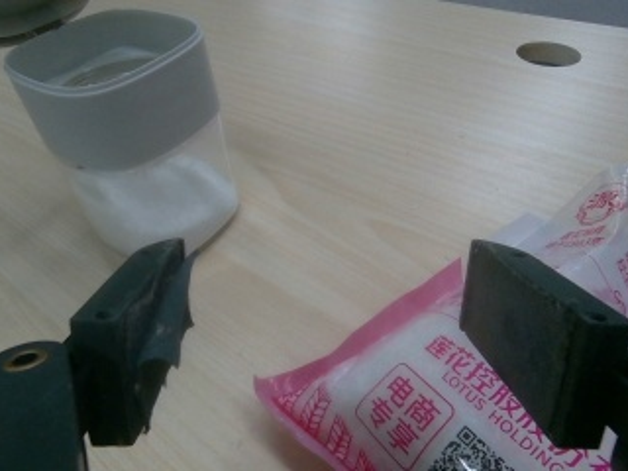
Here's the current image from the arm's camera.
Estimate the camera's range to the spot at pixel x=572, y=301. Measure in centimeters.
7.2
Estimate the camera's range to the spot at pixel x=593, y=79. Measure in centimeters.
34.4
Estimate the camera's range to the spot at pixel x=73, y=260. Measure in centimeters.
22.8
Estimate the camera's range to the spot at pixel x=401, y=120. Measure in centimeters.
31.2
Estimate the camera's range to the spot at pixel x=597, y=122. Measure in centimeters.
30.3
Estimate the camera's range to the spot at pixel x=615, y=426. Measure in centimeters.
6.8
